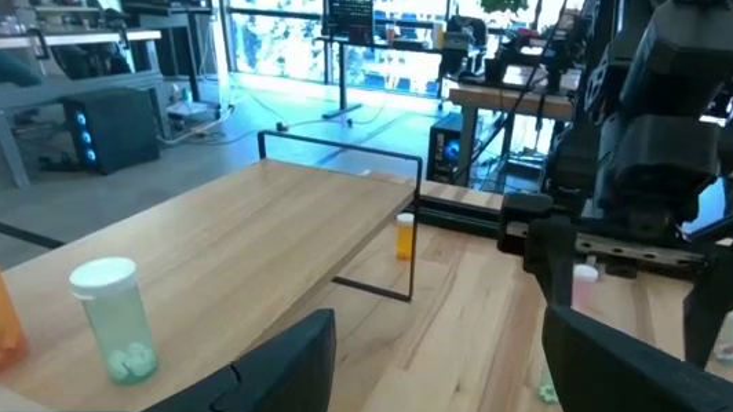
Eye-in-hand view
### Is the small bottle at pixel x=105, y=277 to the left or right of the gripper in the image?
left

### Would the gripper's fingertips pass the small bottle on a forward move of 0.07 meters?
No

